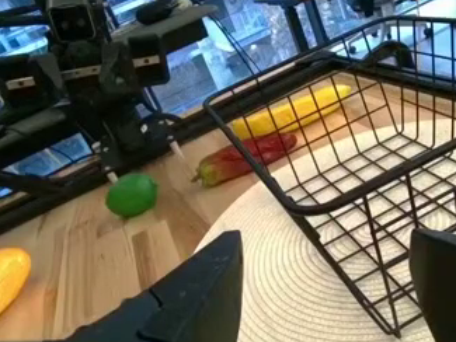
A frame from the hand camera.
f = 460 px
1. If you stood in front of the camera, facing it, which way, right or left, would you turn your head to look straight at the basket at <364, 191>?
Left.
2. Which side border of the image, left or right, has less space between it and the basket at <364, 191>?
Right.
